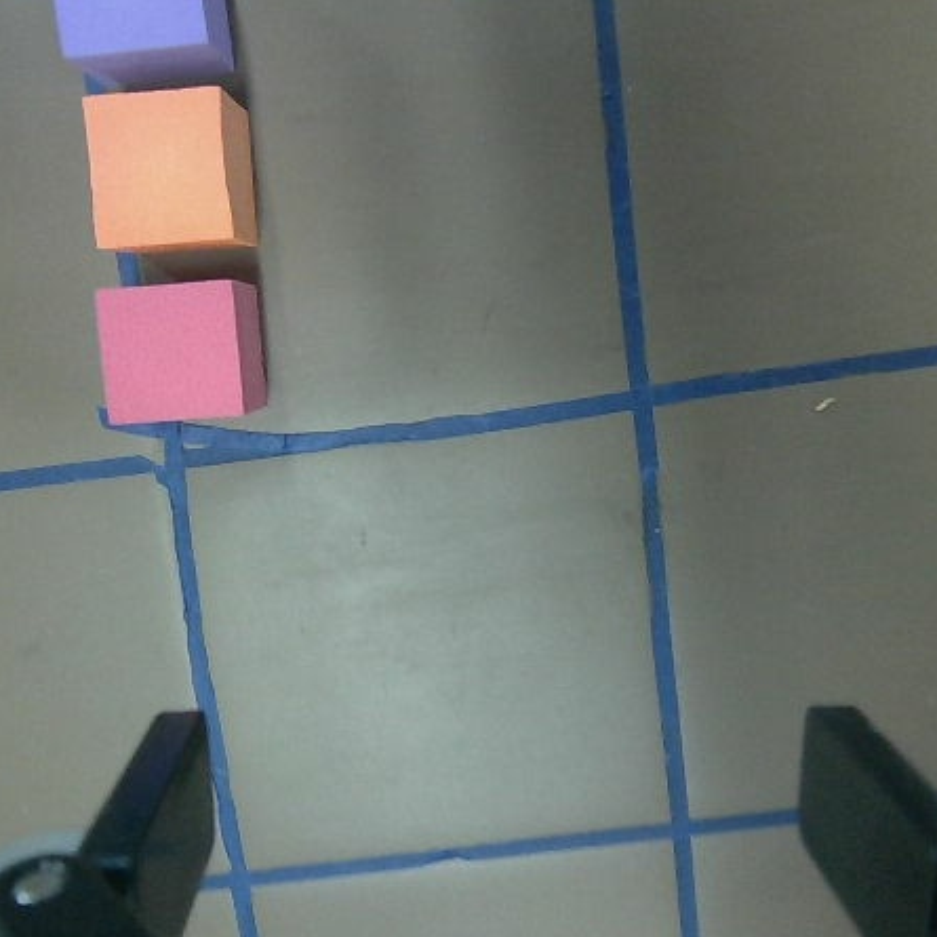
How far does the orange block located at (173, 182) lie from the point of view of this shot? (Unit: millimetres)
412mm or so.
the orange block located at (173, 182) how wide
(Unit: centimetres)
7.0cm or so.
